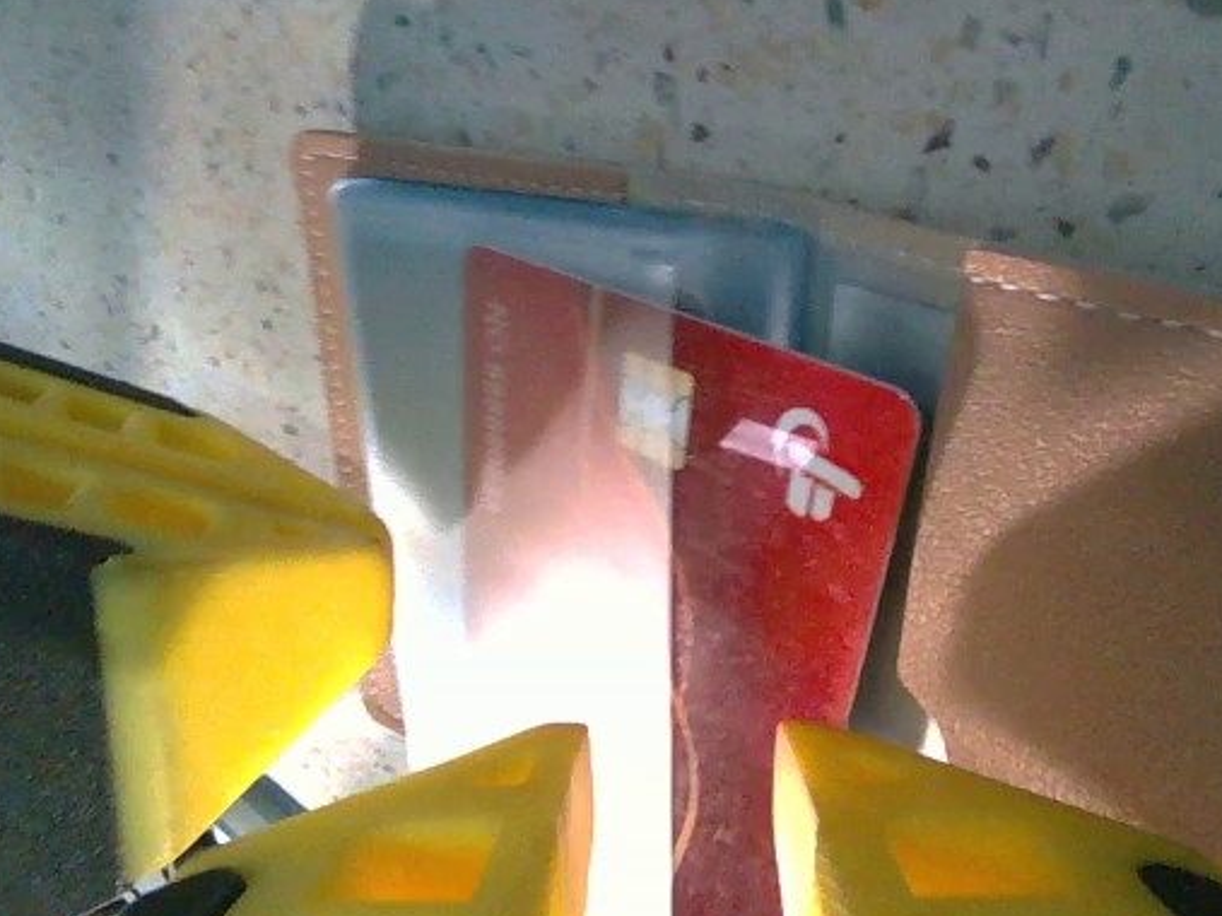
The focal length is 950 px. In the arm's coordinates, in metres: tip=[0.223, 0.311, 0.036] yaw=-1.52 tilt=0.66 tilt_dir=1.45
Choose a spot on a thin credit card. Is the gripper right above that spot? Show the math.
Thin credit card: at (683, 483)
Going straight down, the gripper lands at: (750, 707)
Gap right in the image ~ -0.008 m
Gap up in the image ~ 0.025 m
Image right, in the arm's axes = (cos(yaw), sin(yaw)) = (cos(-1.52), sin(-1.52)) = (0.051, -0.999)
Image up, in the arm's axes = (-sin(yaw), cos(yaw)) = (0.999, 0.051)
Move = gap right * image right + gap up * image up = -0.008 * (0.051, -0.999) + 0.025 * (0.999, 0.051) = (0.025, 0.009) m
Goal = tip + move = (0.223, 0.311) + (0.025, 0.009) = (0.248, 0.320) m
Distance to move = sqrt(0.025**2 + 0.009**2) = 0.027 m
Lined up (within 0.02 m)? 0.027 >= 0.02, so no
